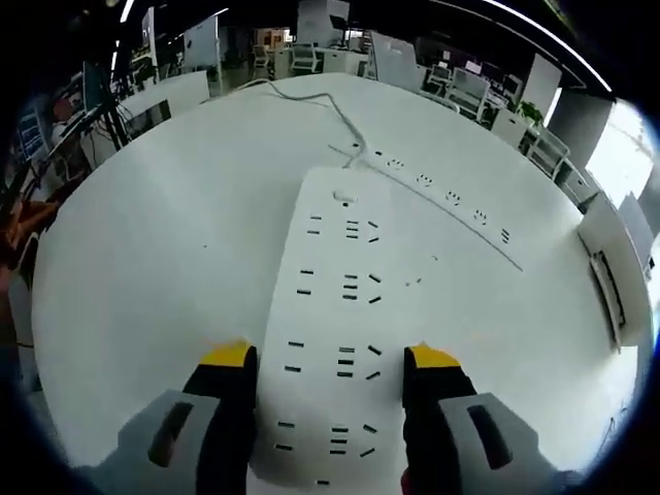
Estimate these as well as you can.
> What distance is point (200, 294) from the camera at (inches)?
5.5
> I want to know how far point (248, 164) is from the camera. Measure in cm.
23.4
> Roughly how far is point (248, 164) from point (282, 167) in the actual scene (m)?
0.044
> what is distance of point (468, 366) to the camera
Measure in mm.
121
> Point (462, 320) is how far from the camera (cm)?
14.4
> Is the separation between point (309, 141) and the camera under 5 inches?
No.
